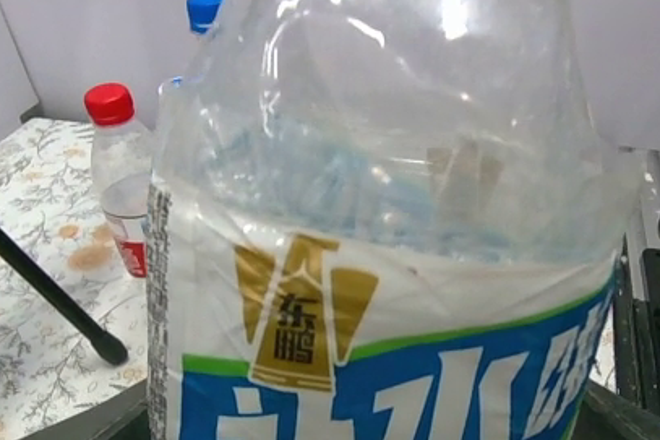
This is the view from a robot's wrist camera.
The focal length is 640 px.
Turn this picture through a half turn: is the blue cap at (201, 5) then on the right or left of it?

right

Is the red cap at (107, 103) neither left of the centre nor in the exact middle of the photo?

no

A hand reaching in from which edge of the photo is less likely to knock the blue cap at (201, 5), left or right?

right

